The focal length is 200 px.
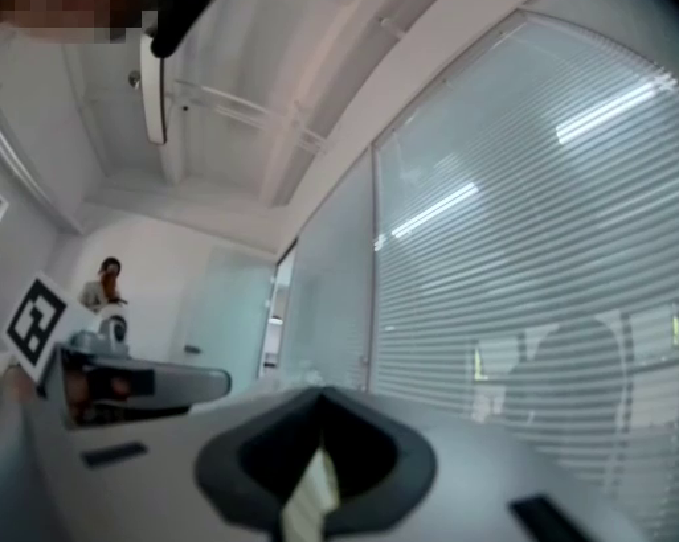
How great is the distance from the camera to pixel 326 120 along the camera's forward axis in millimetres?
1997

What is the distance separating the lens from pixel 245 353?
205.8 cm

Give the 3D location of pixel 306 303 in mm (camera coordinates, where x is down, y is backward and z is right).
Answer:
(212, -1280, -217)

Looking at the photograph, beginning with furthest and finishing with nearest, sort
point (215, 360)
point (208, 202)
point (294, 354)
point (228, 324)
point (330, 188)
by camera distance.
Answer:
1. point (208, 202)
2. point (228, 324)
3. point (215, 360)
4. point (330, 188)
5. point (294, 354)

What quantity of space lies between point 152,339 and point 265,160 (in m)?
2.65

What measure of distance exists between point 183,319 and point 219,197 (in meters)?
1.85

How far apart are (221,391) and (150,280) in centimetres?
267.7

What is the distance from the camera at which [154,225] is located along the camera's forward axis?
1.98 m

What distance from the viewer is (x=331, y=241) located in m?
1.23

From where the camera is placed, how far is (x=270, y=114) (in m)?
1.65

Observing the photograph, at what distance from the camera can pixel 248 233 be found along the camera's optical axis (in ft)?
8.71

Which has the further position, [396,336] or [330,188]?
[330,188]

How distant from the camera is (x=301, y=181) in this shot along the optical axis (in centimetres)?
275.7

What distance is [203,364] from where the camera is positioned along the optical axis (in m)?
1.76

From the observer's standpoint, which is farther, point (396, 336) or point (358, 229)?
point (358, 229)

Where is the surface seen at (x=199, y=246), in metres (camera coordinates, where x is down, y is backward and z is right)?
(-0.353, -2.208, -1.794)

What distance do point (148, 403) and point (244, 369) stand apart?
7.864 ft

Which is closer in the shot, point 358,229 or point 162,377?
point 162,377

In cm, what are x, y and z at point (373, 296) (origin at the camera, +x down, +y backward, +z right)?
(9.4, -73.1, 12.8)

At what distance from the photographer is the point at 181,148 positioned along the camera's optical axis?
6.499 feet

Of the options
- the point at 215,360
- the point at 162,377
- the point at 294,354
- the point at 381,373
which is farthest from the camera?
the point at 215,360

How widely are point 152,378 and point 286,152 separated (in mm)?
2632

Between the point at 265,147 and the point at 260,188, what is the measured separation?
0.75m
